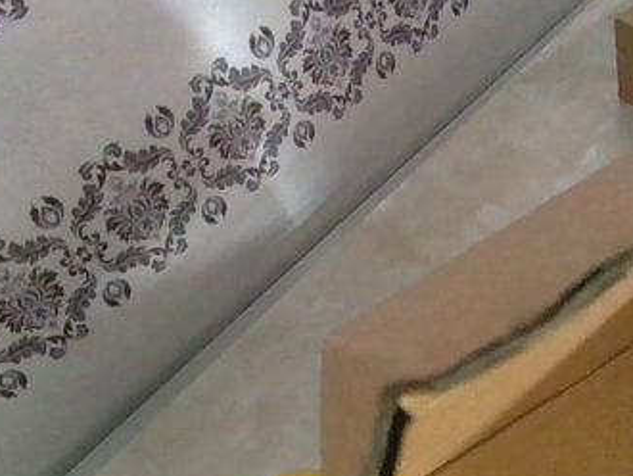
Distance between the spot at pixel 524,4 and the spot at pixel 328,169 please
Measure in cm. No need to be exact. Approximately 16 centimeters.
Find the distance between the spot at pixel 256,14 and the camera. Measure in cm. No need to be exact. 33 centimeters, roughly.
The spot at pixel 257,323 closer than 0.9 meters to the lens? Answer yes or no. yes
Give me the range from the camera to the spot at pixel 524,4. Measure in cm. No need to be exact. Approximately 45 centimeters.
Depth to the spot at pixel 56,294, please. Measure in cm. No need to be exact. About 33 centimeters from the camera.
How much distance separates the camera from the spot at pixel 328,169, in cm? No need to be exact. The camera is 40 centimeters from the spot at pixel 328,169.
